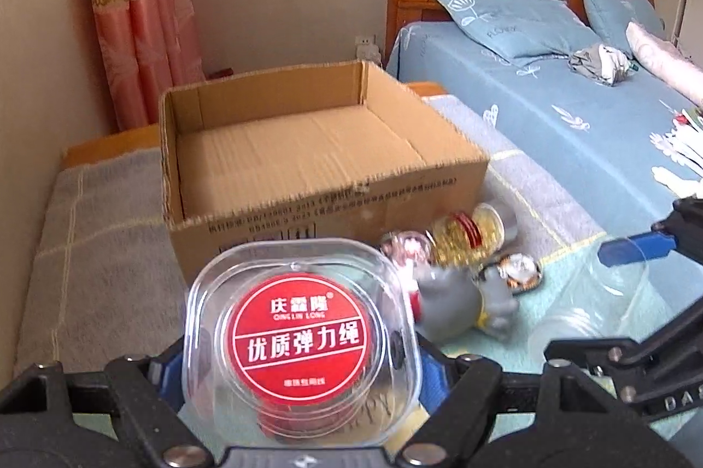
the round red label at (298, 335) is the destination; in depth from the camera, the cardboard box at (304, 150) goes closer
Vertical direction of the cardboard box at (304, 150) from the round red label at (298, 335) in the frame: up
